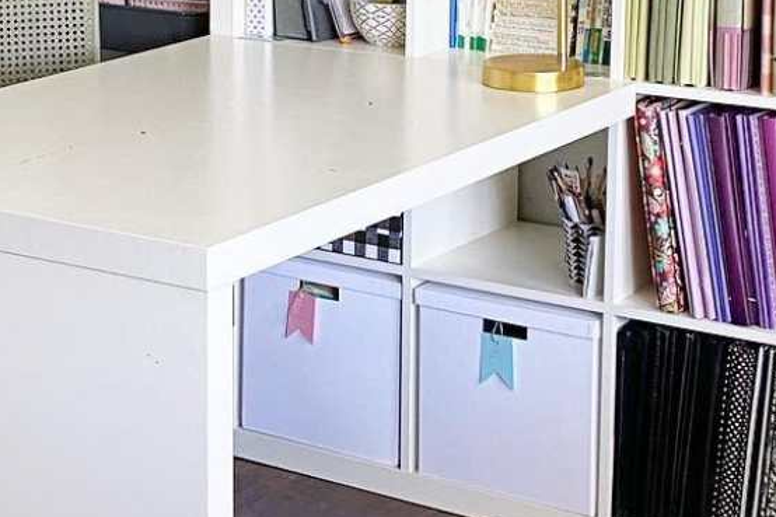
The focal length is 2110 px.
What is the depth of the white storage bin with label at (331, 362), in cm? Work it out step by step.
Opposite edges: (327, 257), (327, 454)
True span ≈ 35.4 cm
Apparent span = 454 - 257 = 197 px
Depth = focal length * true span / apparent span = 2110 * 35.4 / 197 = 379.2 cm
